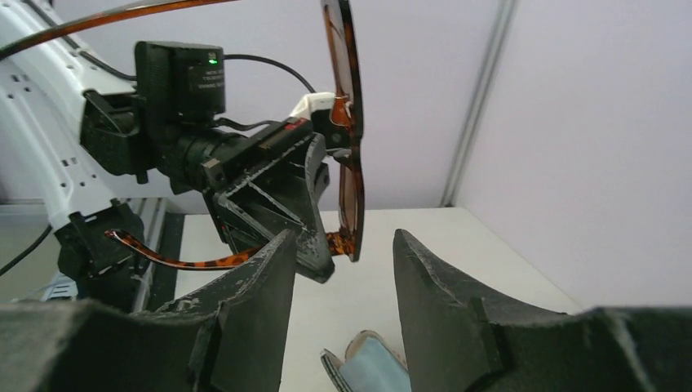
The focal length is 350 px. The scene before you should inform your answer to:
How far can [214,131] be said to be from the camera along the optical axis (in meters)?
0.291

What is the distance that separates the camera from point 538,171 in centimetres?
73.7

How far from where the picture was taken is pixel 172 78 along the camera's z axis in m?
0.261

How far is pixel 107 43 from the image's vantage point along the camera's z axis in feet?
1.990

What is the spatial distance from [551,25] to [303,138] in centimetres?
67.9

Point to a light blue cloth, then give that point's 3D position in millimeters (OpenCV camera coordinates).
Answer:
(370, 368), at (27, 216, 439)

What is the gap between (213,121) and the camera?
0.297 m

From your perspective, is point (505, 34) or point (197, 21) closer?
point (197, 21)

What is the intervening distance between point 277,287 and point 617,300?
705 mm

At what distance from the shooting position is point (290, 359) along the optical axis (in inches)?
18.18

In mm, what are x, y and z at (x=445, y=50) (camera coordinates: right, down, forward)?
(224, -337, 807)

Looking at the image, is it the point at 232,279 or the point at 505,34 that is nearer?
the point at 232,279

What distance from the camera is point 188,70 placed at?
26.0 cm

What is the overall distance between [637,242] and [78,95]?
2.531 ft

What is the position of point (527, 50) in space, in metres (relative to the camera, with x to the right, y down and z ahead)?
(0.385, -0.315, 0.750)

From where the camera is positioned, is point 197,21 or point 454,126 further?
point 454,126

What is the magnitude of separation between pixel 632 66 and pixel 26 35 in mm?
796

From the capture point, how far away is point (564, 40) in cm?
67.1
